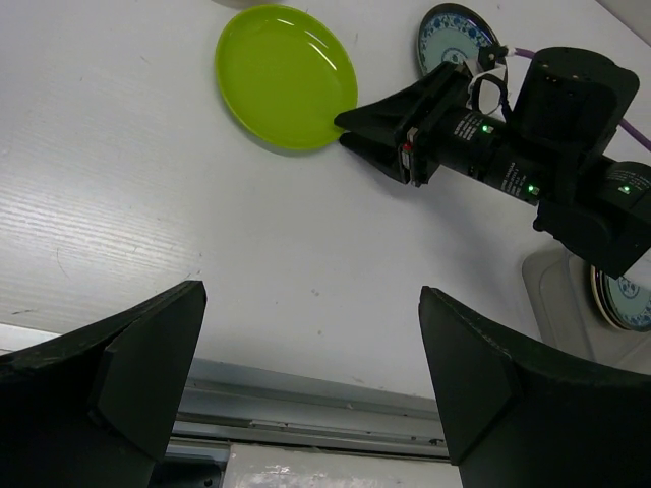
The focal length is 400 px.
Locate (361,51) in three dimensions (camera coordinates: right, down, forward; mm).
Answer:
(42, -226, 457)

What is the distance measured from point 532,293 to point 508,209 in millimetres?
118

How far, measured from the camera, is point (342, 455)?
15.56 inches

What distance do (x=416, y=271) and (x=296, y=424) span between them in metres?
0.209

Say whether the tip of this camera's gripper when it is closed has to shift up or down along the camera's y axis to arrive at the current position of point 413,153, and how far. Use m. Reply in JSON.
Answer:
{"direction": "up", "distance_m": 0.102}

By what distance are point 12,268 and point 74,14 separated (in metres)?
0.218

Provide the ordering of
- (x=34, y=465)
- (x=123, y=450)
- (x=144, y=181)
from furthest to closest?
(x=144, y=181)
(x=123, y=450)
(x=34, y=465)

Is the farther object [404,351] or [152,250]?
[404,351]

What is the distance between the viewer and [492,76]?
38.8cm

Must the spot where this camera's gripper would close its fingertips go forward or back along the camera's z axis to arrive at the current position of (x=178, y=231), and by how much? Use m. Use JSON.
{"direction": "forward", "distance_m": 0.206}

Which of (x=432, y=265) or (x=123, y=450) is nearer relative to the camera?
(x=123, y=450)

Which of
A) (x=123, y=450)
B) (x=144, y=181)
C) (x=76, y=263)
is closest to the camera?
(x=123, y=450)

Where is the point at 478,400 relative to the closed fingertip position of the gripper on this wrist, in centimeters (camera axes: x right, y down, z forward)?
(4.1, 1.8, -5.9)

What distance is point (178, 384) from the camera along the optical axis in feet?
0.415

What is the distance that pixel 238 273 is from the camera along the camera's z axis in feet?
1.228

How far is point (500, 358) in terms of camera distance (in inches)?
3.15

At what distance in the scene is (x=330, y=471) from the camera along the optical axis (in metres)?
0.386

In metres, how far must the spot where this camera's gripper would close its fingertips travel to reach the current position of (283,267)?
0.246

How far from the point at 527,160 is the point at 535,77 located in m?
0.070

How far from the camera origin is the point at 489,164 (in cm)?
34.3

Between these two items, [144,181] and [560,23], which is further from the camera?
[560,23]

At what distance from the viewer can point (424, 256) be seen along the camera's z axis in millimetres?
467

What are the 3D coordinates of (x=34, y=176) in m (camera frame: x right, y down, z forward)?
(-0.231, -0.057, 0.313)

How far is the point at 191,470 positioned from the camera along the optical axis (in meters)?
0.334

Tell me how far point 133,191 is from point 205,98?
112 millimetres

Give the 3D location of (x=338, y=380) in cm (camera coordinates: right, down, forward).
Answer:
(1.3, 13.6, 40.8)
